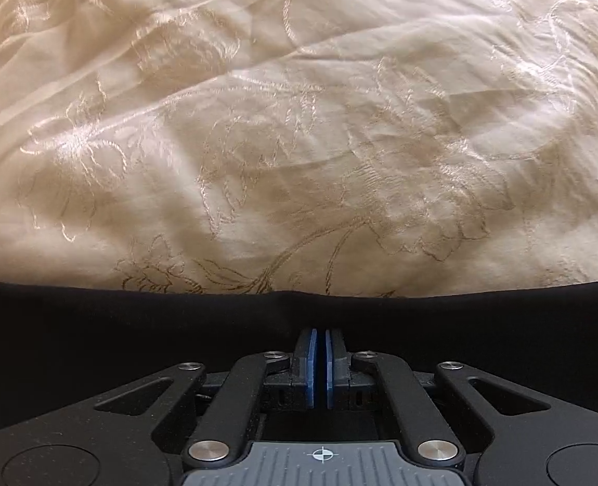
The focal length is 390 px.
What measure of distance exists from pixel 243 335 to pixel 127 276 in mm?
57

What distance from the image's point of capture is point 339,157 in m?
0.161

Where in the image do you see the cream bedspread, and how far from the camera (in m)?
(326,109), 0.166 m

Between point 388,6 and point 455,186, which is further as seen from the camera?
point 388,6

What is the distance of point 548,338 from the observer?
134 mm

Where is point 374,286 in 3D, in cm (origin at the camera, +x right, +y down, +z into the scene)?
(3.0, 1.8, 15.5)

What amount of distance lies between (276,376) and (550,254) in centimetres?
14.2

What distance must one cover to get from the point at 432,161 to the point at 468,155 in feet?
0.061

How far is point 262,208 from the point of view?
15.8 centimetres

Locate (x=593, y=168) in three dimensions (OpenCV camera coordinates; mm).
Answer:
(161, -42, 165)

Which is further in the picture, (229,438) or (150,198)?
(150,198)

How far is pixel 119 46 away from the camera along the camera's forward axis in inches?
6.82

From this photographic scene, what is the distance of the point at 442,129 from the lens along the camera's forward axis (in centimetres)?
16.5

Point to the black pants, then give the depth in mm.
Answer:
(118, 369), 140 mm

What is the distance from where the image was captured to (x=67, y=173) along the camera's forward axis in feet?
0.509

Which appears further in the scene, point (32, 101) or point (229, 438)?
point (32, 101)

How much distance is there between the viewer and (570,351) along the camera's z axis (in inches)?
5.22

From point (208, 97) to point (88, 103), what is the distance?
65 mm

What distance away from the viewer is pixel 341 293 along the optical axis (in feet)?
0.506
